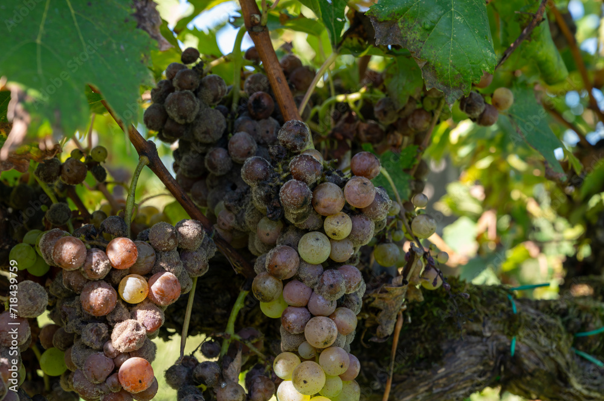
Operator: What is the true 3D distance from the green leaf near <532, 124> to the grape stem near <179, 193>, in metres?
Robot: 0.191 m.
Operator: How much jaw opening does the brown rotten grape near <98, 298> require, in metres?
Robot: 0.013 m.
